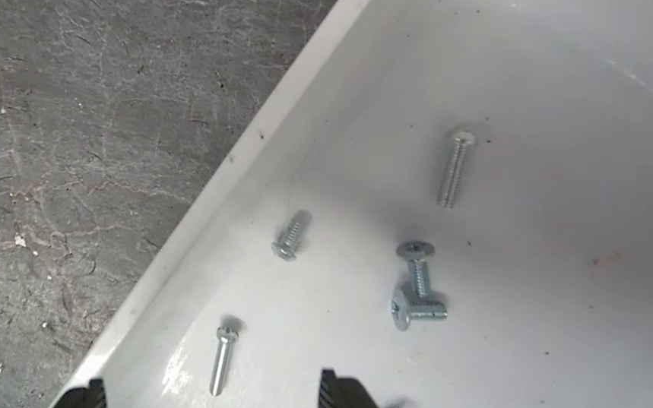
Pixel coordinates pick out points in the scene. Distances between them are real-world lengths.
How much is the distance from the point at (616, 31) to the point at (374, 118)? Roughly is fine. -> 72 millimetres.
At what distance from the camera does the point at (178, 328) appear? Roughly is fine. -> 180 millimetres.
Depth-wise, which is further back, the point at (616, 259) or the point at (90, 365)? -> The point at (616, 259).
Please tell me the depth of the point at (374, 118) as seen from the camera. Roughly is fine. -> 177 millimetres.
